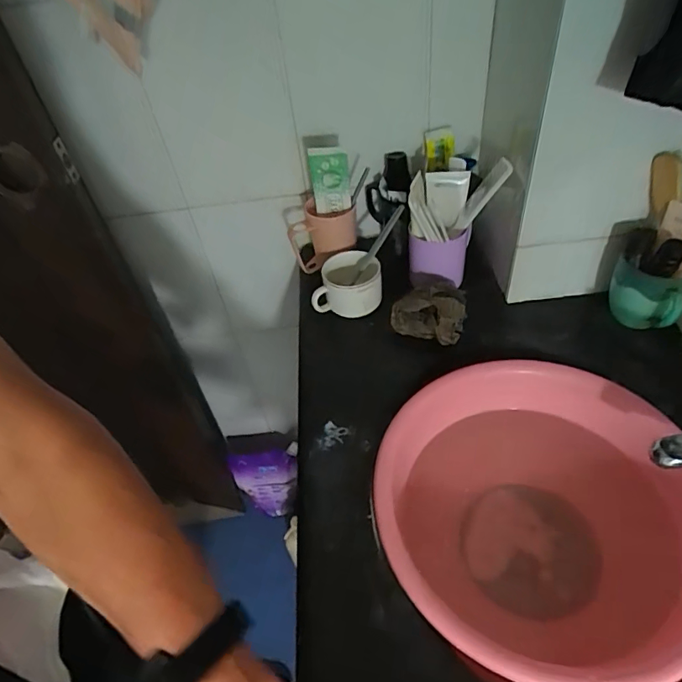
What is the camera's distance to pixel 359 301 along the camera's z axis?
704 mm

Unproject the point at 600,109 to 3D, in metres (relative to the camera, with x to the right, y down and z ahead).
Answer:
(0.285, -0.255, 0.529)

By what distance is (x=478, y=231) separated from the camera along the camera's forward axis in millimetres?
853

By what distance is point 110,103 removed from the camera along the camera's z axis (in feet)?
2.390

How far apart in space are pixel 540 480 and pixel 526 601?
0.141 metres

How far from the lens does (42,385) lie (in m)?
0.309

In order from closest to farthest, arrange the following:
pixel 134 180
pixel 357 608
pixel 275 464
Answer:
1. pixel 357 608
2. pixel 134 180
3. pixel 275 464

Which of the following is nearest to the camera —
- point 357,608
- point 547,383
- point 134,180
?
point 357,608

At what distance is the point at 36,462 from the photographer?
285mm

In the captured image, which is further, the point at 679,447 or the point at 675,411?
the point at 675,411

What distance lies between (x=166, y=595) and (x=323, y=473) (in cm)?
27.7

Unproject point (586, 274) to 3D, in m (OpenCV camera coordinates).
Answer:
(0.345, -0.094, 0.675)

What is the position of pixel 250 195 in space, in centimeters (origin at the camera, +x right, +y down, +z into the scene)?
(-15.6, -25.2, 83.0)

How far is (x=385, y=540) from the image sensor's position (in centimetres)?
49.4

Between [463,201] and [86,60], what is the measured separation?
0.578m

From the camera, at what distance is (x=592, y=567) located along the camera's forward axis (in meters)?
0.520

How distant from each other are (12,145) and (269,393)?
26.55 inches

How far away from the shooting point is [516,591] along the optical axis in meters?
0.527

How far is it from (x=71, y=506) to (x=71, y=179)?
0.524 meters

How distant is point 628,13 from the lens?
43.2cm

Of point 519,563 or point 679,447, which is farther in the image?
point 519,563

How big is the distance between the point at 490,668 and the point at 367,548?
14.4cm
